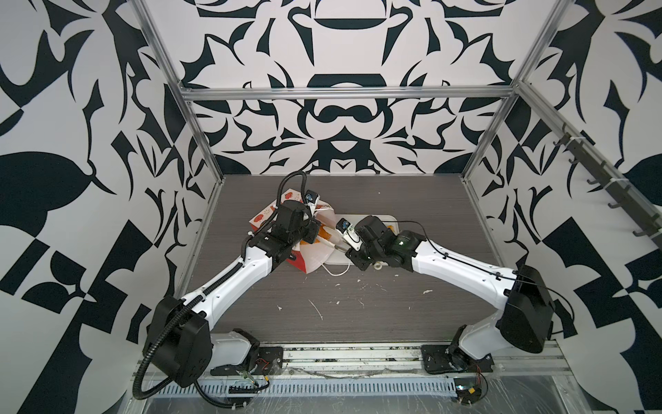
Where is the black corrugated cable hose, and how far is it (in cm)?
(138, 379), 35.5 cm
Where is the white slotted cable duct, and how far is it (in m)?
(337, 386), 0.715 m
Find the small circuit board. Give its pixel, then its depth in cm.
(468, 391), 70.9 cm
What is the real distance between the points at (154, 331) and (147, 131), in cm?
63.5
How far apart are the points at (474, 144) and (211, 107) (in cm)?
110.8
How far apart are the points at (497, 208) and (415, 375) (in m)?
0.69
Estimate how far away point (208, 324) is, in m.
0.44
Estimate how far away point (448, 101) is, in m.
1.00
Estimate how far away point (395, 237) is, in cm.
63.6
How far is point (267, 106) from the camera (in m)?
1.01
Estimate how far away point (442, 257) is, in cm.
52.5
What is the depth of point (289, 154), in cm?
118.5
